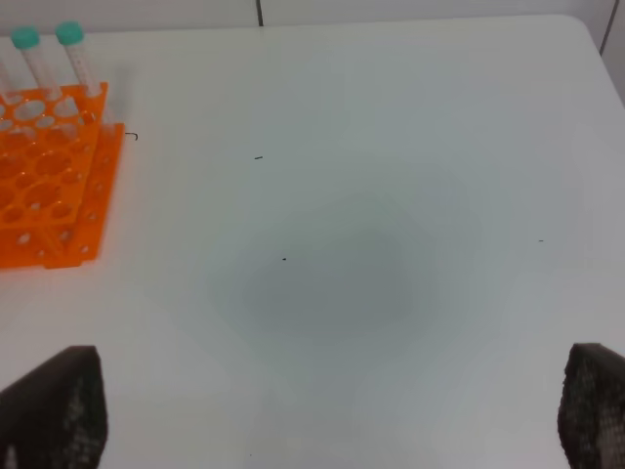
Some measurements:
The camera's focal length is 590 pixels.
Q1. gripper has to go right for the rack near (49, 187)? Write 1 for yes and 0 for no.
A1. 0

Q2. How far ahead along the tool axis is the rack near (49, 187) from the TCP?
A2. approximately 347 mm

